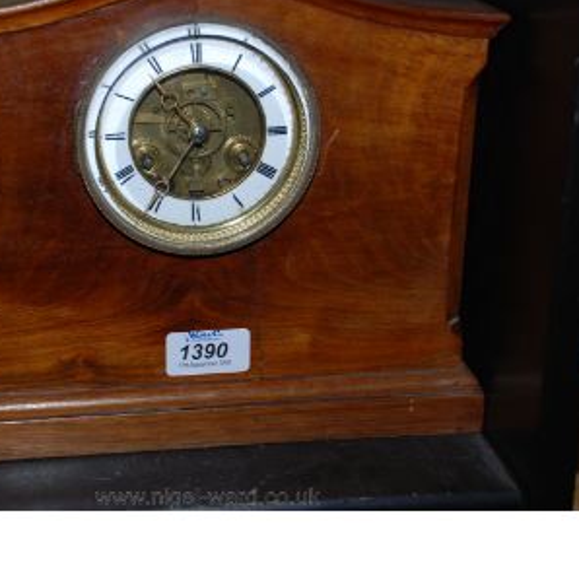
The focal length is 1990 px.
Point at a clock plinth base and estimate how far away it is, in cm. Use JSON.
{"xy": [187, 414], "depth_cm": 92.9}
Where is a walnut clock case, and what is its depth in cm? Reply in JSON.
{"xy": [181, 203], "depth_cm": 90.2}
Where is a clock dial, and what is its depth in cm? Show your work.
Location: (199, 138)
Edges: (86, 183), (311, 94)
Size in pixels = sqrt((311 - 86)^2 + (183 - 94)^2) = 242 px
Physical size: about 10.9 cm
Depth = focal length * physical size / size in pixels = 1990 * 10.9 / 242 = 89.6 cm
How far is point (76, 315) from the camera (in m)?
0.914
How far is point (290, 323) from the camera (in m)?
0.933
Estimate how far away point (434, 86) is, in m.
0.914
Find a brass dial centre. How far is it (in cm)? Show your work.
Location: (197, 133)
Edges: (133, 152), (263, 115)
Size in pixels = sqrt((263 - 133)^2 + (152 - 115)^2) = 135 px
Physical size: about 6.1 cm
Depth = focal length * physical size / size in pixels = 1990 * 6.1 / 135 = 89.9 cm
